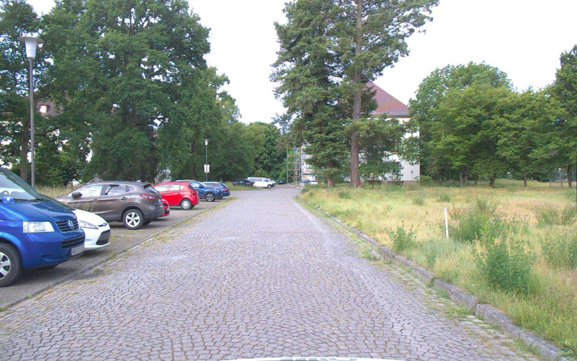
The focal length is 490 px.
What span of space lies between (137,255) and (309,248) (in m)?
3.94

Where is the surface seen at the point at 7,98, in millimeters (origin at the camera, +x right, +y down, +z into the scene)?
(-22533, -5910, 38225)

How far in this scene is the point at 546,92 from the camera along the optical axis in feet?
141

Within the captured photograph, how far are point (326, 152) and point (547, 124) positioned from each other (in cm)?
1967

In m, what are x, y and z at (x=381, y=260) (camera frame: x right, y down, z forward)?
(1.76, 1.57, 9.63)

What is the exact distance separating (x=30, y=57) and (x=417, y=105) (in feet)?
216

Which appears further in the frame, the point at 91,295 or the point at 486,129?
the point at 486,129

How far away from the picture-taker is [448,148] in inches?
2110

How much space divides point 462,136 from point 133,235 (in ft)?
149

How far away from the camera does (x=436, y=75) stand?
74.5m

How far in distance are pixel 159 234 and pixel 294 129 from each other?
35047mm

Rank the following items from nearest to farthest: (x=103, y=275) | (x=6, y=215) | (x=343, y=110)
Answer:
(x=6, y=215)
(x=103, y=275)
(x=343, y=110)

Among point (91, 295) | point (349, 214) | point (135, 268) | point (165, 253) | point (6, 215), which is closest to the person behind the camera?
point (91, 295)

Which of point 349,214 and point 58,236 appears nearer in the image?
point 58,236

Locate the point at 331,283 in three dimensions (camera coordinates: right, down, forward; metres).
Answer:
(0.56, 1.52, 7.27)

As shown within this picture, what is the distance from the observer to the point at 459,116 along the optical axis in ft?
177

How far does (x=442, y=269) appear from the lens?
24.8 ft

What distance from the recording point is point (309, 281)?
24.6 feet

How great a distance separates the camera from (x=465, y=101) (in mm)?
55190

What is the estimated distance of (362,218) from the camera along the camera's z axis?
55.2ft

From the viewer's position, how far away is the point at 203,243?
1253 centimetres

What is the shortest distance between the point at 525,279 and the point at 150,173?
73.1 m

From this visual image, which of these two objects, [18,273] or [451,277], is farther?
[18,273]
